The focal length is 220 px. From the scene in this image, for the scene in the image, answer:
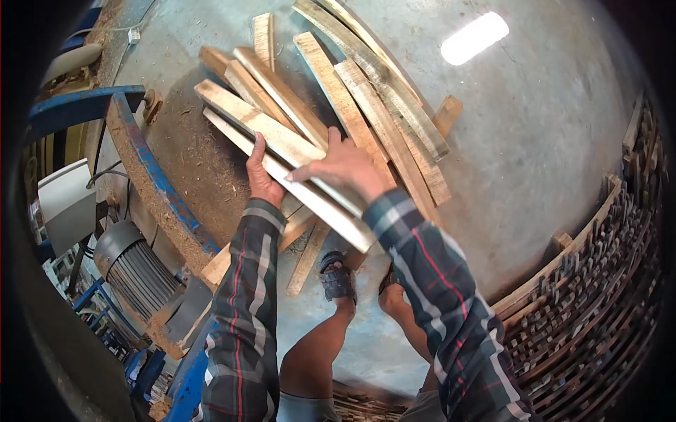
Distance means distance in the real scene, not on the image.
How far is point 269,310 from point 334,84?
1.511ft

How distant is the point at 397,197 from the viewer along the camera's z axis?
10.45 inches

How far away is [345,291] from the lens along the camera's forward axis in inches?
26.41

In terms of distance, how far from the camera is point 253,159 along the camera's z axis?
35.8 centimetres

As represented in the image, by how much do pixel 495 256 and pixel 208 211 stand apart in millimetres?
1019

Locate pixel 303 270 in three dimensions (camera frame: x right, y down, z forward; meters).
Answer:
(-0.132, 0.164, 0.692)

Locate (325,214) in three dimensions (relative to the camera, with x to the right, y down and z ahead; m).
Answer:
(-0.029, -0.010, 0.346)

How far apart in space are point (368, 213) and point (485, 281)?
688 millimetres

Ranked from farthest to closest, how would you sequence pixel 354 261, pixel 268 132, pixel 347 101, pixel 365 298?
pixel 365 298 → pixel 354 261 → pixel 347 101 → pixel 268 132

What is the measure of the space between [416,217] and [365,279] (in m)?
0.498

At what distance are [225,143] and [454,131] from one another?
2.093ft

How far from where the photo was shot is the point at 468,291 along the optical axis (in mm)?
208

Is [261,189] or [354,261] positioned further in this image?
[354,261]

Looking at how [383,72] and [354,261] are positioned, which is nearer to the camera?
[383,72]

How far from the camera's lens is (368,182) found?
27.5 centimetres

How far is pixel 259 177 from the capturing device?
358 millimetres

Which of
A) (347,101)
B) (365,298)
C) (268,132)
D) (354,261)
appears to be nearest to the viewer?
(268,132)

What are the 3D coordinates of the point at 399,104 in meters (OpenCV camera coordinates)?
(0.122, -0.255, 0.415)

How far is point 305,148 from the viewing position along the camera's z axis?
13.84 inches

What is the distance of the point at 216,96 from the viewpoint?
1.259ft

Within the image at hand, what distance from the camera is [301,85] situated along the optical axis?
1.519 feet

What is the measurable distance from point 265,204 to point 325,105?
313 mm

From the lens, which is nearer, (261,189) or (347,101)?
(261,189)
